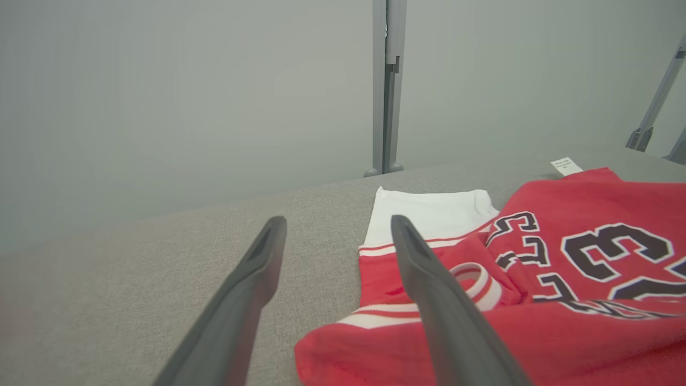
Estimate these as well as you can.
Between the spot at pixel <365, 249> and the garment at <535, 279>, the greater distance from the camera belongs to the spot at pixel <365, 249>.
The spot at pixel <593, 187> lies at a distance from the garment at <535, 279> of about 14.0 cm.
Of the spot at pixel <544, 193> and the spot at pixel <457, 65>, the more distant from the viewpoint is the spot at pixel <457, 65>.
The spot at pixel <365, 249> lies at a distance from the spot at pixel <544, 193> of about 18.4 cm.
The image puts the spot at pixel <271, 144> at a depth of 58.7 cm.
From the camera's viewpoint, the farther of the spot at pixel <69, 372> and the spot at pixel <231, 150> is the spot at pixel <231, 150>.
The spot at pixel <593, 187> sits 23.6 cm from the camera.
